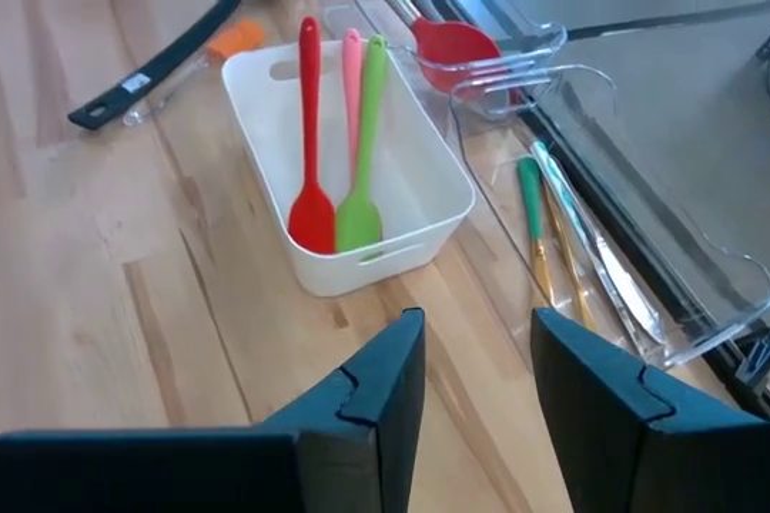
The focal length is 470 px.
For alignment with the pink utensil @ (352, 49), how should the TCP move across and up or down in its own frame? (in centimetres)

8.9 cm left, then 7.9 cm up

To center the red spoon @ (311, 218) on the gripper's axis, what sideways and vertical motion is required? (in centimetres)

11.5 cm left, then 4.7 cm down

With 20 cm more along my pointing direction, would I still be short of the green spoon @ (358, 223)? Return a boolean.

True

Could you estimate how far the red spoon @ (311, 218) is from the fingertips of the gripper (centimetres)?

Around 28.0 cm

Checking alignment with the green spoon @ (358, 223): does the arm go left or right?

Left

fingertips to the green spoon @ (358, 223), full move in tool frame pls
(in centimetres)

7.9 cm left, then 5.2 cm down, then 25.7 cm forward

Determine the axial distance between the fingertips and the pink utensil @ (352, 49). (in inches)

Around 12.9 in

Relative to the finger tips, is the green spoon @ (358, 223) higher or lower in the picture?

Higher

